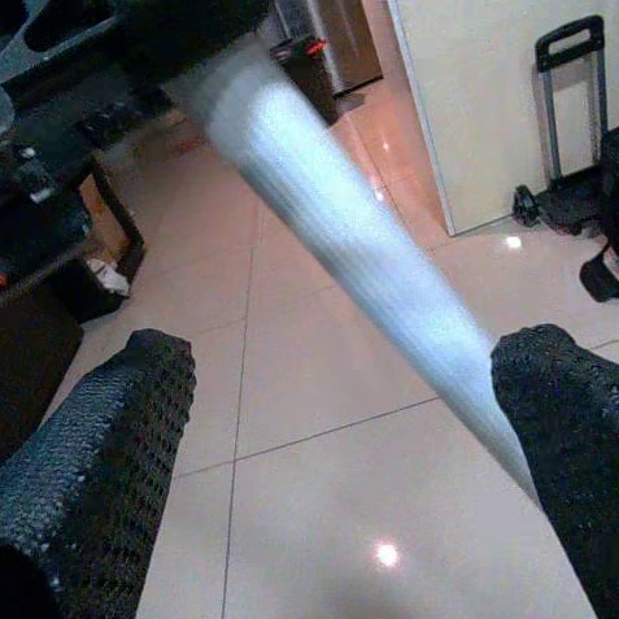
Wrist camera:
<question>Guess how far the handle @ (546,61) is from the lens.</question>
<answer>It's 112.3 cm away.</answer>
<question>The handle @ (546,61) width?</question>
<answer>I'd say 7.3 cm.</answer>
